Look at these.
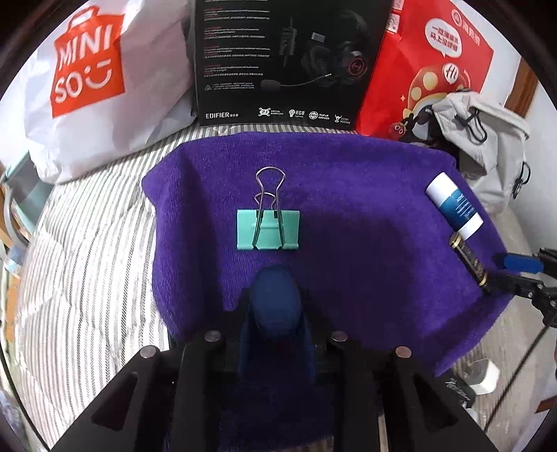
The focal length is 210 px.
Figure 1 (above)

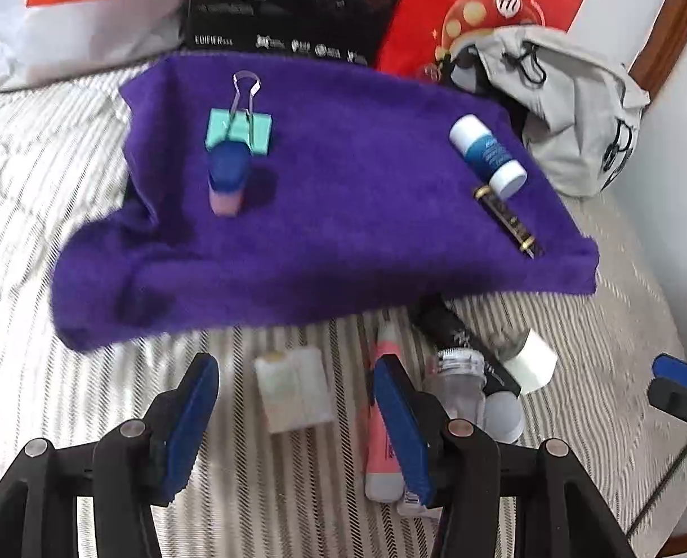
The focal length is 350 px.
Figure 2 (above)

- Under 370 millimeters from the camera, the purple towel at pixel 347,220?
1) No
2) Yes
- 2) Yes
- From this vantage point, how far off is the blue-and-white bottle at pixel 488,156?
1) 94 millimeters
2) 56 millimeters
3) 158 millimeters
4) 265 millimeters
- 4) 265 millimeters
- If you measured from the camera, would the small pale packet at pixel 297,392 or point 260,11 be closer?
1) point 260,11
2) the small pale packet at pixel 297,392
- 2) the small pale packet at pixel 297,392
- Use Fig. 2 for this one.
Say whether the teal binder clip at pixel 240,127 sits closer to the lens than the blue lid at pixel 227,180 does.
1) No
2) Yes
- 1) No
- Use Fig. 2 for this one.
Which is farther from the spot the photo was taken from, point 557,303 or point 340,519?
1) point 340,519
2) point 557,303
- 2) point 557,303
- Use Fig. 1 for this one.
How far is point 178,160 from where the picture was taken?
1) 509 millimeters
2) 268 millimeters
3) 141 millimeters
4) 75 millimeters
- 3) 141 millimeters
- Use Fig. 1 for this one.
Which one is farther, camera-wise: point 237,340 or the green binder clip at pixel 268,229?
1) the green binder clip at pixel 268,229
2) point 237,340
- 1) the green binder clip at pixel 268,229
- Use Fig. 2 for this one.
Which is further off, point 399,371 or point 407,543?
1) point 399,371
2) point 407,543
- 2) point 407,543
